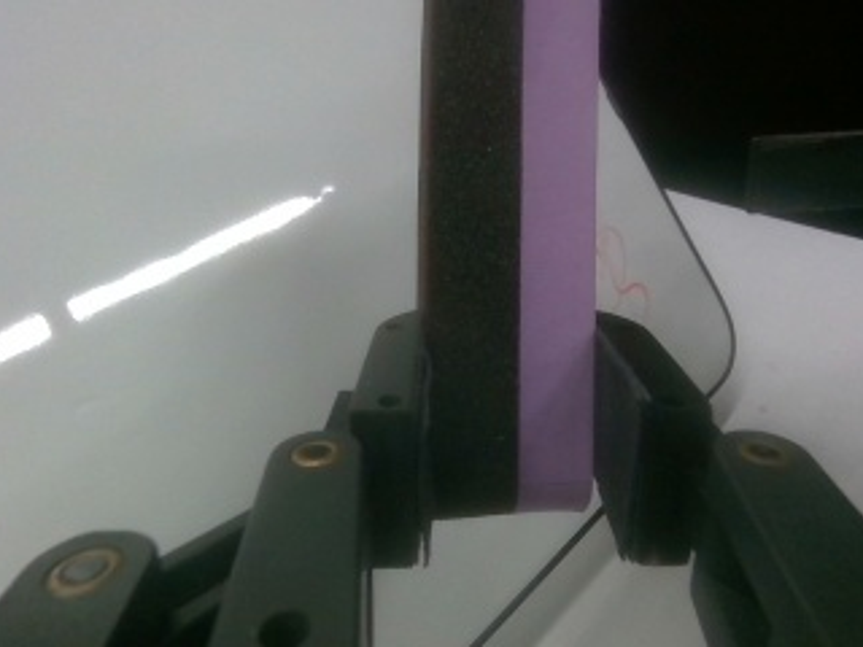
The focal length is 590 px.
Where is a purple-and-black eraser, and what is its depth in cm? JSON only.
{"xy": [508, 184], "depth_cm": 8.1}
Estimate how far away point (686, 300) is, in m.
0.280
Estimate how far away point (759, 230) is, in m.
0.443
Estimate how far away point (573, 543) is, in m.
0.216
